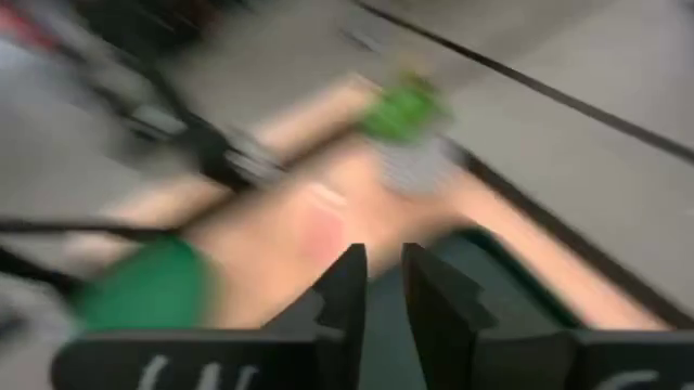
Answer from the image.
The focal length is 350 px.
From the viewpoint of this photo, the surface at (396, 42) is 2.61 meters away.
The camera's distance to the surface at (269, 38) comes out to 3.27 meters.
From the lens, the surface at (656, 237) is about 1.24 meters away.
From the camera, the surface at (7, 166) is more distant than the surface at (440, 373) by 2.94 meters.
From the look of it, the surface at (52, 273) is 0.62 meters from the camera.
The range from the camera to the surface at (439, 310) is 0.07 meters.
The straight-line distance between the surface at (656, 237) and the surface at (396, 42) is 2.02 meters.
A string stretched from the surface at (269, 38) to the surface at (440, 373) would measure 3.62 meters.
